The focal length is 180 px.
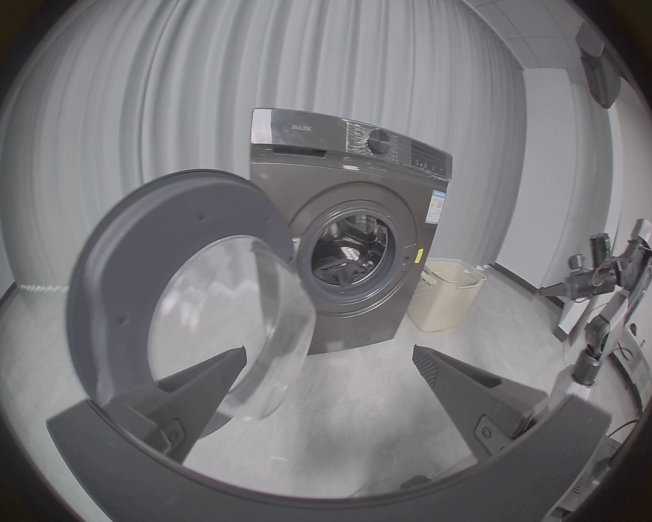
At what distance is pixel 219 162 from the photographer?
694 mm

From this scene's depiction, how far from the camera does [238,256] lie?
9.07 inches

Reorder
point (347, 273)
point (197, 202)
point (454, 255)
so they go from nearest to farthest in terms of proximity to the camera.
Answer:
point (197, 202)
point (347, 273)
point (454, 255)

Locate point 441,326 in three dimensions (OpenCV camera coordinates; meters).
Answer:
(0.663, 0.371, 0.849)

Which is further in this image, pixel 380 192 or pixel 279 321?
pixel 380 192

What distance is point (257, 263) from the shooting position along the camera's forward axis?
10.78 inches

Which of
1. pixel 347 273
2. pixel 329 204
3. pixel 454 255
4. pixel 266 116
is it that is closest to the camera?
pixel 266 116

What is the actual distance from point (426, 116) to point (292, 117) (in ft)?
3.501

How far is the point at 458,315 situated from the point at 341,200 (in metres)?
0.961

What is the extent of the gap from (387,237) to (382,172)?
21.6 centimetres

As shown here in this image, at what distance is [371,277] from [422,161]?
1.399 feet

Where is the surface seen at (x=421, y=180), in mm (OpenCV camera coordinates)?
(282, -233, 445)

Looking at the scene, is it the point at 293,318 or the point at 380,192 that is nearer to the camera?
the point at 293,318

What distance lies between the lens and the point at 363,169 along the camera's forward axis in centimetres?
39.9

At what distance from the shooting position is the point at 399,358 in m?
0.716

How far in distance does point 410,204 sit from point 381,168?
148 millimetres

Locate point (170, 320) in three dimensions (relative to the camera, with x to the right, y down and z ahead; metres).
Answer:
(-0.155, 0.061, 0.137)

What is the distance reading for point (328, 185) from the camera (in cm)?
40.3

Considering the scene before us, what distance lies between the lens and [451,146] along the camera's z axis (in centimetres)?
95.3

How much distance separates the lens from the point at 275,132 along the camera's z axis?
315 mm

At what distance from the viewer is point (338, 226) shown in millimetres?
756

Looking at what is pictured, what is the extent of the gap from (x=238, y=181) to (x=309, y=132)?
23.1cm

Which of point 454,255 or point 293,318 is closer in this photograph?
point 293,318
